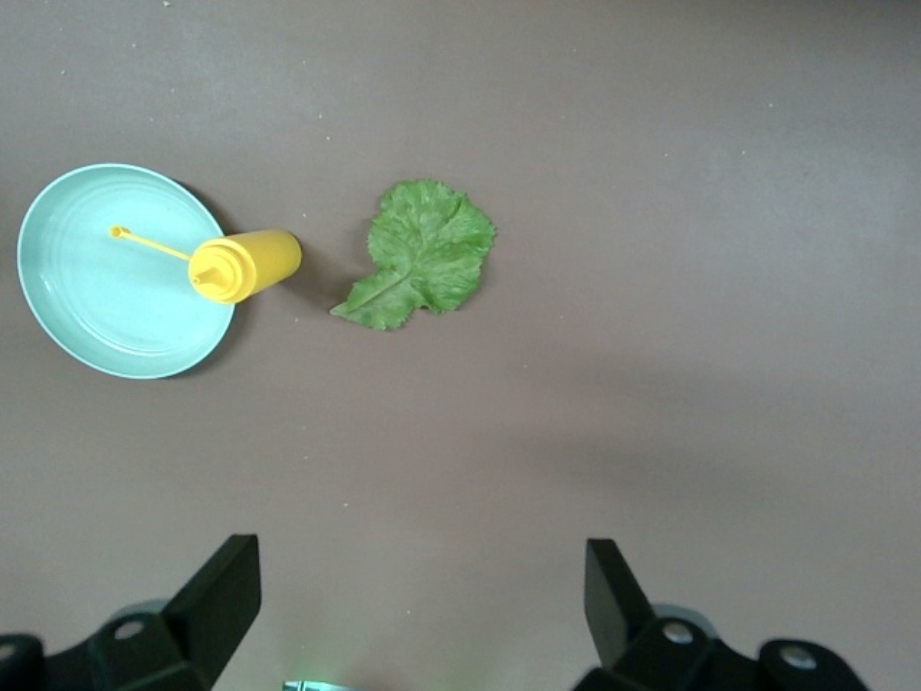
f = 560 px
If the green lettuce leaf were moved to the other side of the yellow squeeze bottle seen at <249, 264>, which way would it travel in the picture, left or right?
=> left
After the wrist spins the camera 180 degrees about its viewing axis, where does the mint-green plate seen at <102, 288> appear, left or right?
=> right
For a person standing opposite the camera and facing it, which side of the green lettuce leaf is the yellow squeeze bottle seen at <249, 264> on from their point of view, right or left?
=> right
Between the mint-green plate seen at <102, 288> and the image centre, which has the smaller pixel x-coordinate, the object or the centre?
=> the object
